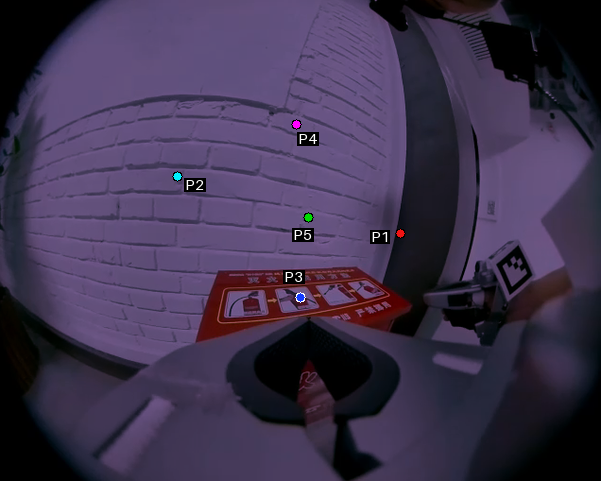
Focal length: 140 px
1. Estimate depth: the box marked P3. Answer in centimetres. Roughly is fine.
23
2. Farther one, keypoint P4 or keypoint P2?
keypoint P4
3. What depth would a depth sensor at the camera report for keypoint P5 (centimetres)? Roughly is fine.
38
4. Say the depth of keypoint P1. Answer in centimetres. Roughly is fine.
44
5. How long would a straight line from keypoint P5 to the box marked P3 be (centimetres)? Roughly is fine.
22
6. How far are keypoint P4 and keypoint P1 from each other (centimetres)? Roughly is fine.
47
